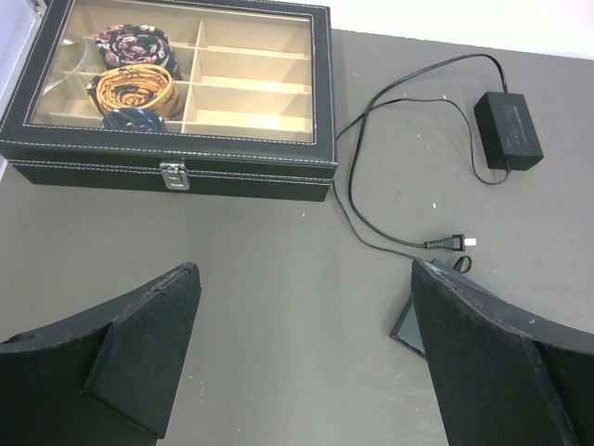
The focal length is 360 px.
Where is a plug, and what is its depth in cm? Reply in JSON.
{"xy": [457, 242], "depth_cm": 42.8}
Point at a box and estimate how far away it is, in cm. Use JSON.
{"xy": [192, 97], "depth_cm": 43.7}
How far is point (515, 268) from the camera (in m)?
0.437
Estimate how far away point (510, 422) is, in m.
0.076
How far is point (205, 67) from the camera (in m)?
0.475
